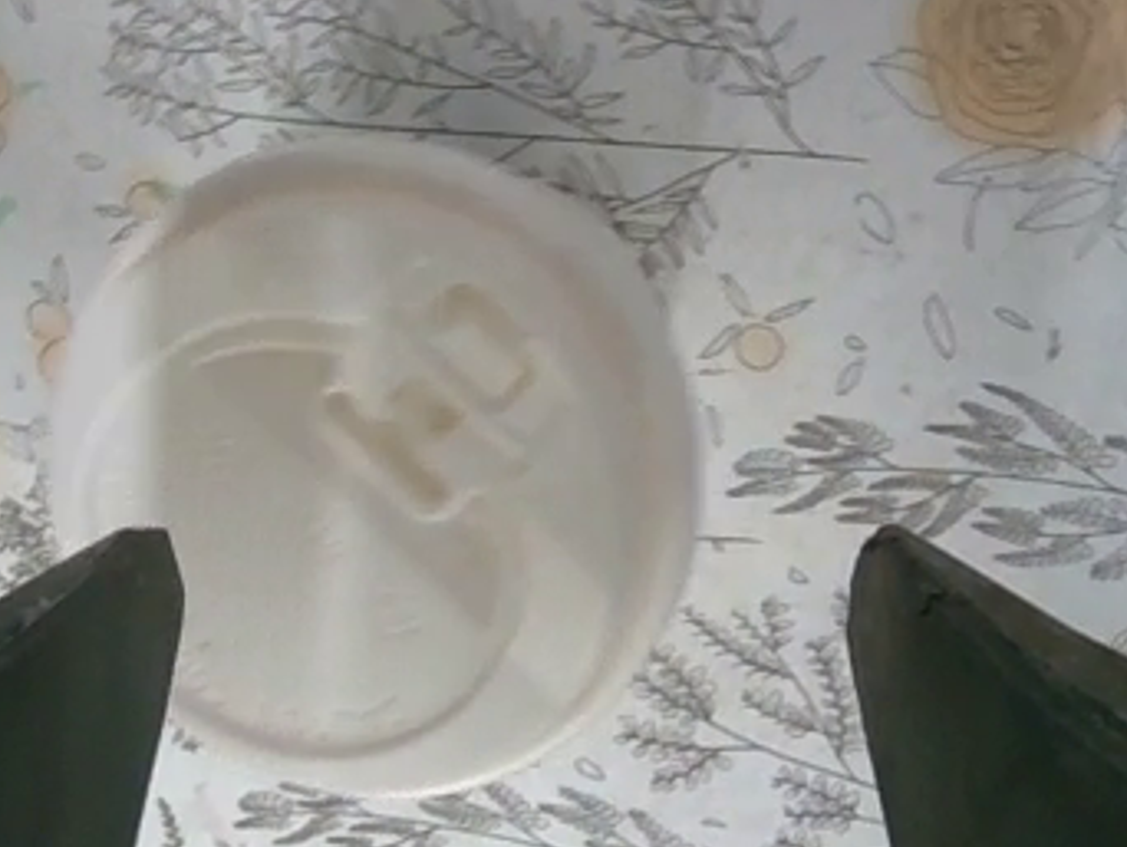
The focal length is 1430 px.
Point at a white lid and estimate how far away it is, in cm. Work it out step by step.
Pixel: (380, 400)
Endpoints: (375, 140), (375, 792)
Size in pixels = 792 - 140 = 652 px
True size ~ 8.5 cm
Depth = focal length * true size / size in pixels = 1430 * 8.5 / 652 = 18.6 cm
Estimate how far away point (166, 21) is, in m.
0.29
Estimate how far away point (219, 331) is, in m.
0.18
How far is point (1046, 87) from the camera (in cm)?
26.3
